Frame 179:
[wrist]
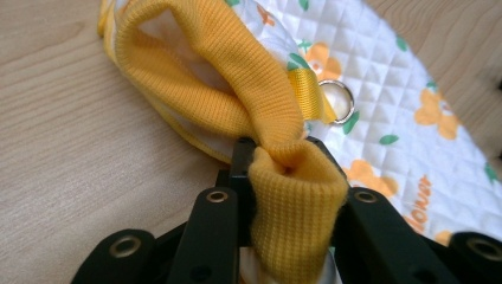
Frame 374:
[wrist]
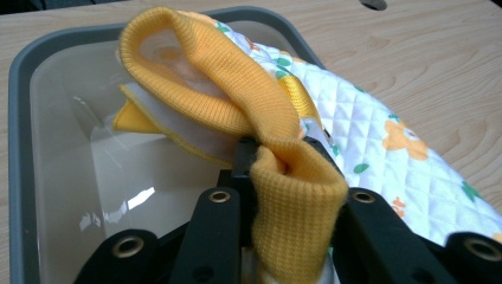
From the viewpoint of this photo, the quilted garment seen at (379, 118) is 123 millimeters away.
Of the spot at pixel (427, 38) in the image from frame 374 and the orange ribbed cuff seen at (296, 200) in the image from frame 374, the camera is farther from the spot at pixel (427, 38) in the image from frame 374.
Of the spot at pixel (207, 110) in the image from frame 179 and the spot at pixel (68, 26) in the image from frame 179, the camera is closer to the spot at pixel (207, 110) in the image from frame 179.
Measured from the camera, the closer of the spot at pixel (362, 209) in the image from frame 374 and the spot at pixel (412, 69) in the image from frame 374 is the spot at pixel (362, 209) in the image from frame 374.
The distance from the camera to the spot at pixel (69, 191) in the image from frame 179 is 102 millimeters.
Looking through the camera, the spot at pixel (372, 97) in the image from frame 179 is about 135 millimeters away.
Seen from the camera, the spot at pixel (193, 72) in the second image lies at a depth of 103 millimeters.
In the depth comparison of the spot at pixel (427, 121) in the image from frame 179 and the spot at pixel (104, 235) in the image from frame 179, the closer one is the spot at pixel (104, 235) in the image from frame 179.
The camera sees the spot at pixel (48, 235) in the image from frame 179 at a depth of 94 millimeters.
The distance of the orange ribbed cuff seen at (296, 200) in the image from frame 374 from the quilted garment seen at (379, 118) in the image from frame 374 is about 81 millimeters.
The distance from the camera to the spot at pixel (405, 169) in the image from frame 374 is 106 millimeters.
